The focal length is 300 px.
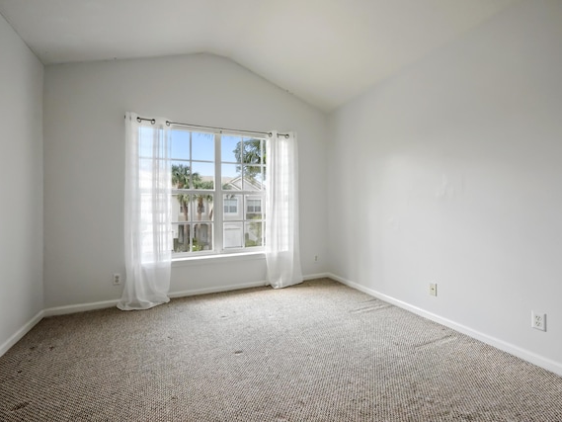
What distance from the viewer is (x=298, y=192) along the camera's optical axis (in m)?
4.24

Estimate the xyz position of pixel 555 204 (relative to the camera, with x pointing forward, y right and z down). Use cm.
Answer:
(189, 181, -5)

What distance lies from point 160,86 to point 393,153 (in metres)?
2.77

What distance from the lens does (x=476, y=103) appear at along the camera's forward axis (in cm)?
236

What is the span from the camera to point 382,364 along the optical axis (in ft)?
6.65

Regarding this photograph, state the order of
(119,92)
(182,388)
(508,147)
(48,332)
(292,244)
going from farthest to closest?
(292,244), (119,92), (48,332), (508,147), (182,388)

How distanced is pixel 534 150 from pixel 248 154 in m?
3.05

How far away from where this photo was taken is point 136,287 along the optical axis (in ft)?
10.7

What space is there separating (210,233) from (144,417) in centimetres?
246

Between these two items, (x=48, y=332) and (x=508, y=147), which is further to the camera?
(x=48, y=332)

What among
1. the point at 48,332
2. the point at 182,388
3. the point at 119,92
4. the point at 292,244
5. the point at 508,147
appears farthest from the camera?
the point at 292,244

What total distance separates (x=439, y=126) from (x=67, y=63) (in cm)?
374

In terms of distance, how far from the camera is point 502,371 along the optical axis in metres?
1.92

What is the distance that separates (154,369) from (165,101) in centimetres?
282

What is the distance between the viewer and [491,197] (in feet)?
7.43

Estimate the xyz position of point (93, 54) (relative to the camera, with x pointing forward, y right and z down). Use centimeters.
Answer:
(305, -189, -157)

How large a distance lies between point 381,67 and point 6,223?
366 centimetres

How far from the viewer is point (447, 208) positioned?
103 inches

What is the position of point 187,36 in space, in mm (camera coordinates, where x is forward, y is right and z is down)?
(3167, -988, -1848)

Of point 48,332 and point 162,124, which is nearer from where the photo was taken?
point 48,332

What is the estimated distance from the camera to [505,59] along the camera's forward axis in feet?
7.05

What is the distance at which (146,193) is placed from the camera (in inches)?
132
